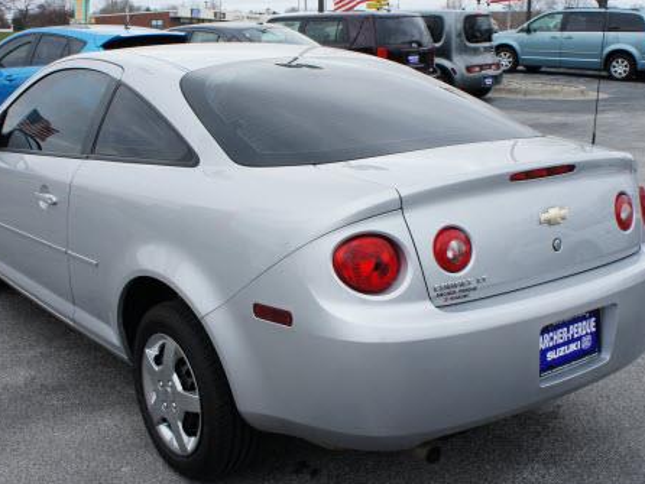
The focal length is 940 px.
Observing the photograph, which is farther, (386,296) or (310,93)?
(310,93)

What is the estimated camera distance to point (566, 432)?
3.82 metres

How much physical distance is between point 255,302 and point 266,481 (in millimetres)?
842

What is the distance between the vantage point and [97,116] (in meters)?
4.01

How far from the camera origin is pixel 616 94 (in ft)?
67.3

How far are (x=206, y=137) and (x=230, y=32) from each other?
345 inches

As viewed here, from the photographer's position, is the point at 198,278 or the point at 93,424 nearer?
the point at 198,278

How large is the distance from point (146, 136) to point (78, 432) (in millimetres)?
1241

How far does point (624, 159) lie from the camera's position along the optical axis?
3514 mm

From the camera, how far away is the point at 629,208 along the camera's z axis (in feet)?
11.4

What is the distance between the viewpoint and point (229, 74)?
382 centimetres

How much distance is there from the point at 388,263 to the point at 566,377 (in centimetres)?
80

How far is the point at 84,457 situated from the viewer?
3.60 meters

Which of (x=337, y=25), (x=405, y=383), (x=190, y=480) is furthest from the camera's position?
(x=337, y=25)

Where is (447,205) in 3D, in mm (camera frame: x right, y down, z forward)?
(385, -112, 2925)

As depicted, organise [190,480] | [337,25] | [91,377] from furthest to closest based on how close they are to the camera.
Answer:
[337,25] → [91,377] → [190,480]

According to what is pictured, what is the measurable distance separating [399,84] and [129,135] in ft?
3.93

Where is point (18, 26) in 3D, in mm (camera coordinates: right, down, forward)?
(-21478, -15209, 65563)

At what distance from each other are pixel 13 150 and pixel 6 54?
709 centimetres

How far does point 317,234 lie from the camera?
2797mm

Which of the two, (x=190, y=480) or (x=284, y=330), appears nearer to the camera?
(x=284, y=330)

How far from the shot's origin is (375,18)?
15.8 metres

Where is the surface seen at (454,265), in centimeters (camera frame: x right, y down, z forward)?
(40, 7, 288)
